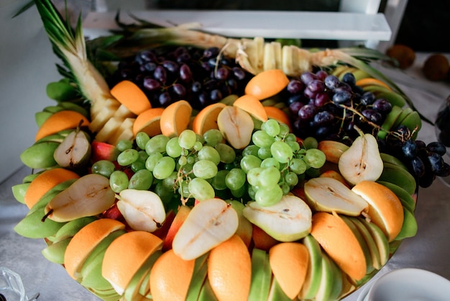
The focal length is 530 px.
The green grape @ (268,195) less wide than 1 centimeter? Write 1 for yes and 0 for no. 0
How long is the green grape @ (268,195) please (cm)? 3.0 centimeters.
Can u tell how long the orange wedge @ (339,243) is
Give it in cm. 7.9 centimeters.
